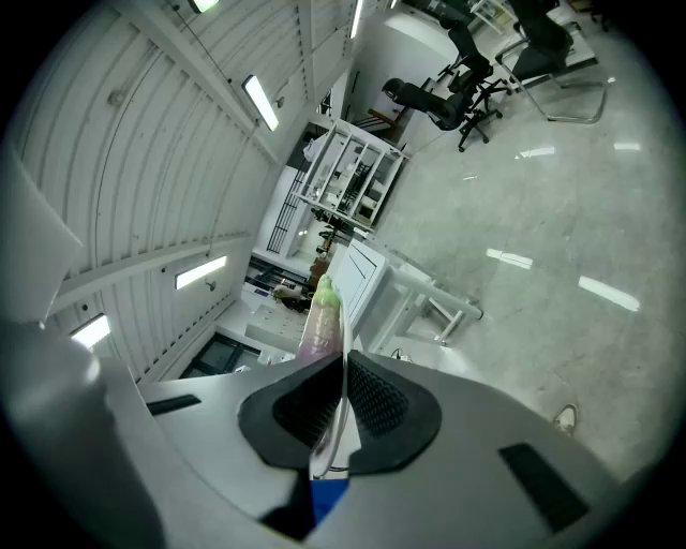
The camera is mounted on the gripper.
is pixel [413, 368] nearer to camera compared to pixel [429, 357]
Yes
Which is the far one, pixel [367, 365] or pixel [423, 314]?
Pixel [423, 314]
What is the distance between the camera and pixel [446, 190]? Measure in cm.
Approximately 149.0 cm
